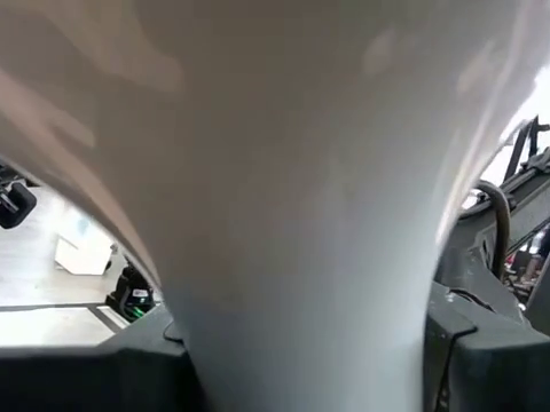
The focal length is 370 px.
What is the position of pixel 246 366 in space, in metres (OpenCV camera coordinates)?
(-0.005, 0.029, 0.067)

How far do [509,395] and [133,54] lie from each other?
7.9 cm

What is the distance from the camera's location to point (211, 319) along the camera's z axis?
0.065 metres

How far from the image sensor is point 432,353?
3.02 inches

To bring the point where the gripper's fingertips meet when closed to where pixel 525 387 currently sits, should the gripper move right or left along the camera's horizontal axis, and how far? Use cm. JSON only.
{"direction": "right", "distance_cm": 3.3}

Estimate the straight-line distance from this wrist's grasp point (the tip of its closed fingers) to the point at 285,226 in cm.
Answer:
5.4

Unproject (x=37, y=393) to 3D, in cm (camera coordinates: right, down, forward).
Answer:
(-2.5, 2.0, 3.8)

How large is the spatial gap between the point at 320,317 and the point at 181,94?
0.142ft

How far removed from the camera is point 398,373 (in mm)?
74

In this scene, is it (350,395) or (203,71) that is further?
(350,395)

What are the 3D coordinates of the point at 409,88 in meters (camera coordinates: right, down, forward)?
(0.019, -0.017, 0.053)

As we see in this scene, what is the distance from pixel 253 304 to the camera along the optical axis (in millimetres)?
63

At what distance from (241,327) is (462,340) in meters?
0.044

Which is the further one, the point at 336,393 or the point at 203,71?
the point at 336,393

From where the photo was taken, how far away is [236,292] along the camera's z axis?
6.3cm

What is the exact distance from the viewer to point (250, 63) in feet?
0.161

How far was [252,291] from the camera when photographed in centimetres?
6.2

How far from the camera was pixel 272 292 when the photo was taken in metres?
0.063

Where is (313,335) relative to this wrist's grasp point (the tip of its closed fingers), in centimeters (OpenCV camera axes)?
(0.0, 0.5, -4.3)

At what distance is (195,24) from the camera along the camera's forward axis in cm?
4.7

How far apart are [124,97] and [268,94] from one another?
0.068 ft

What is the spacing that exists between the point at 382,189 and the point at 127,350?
0.156ft
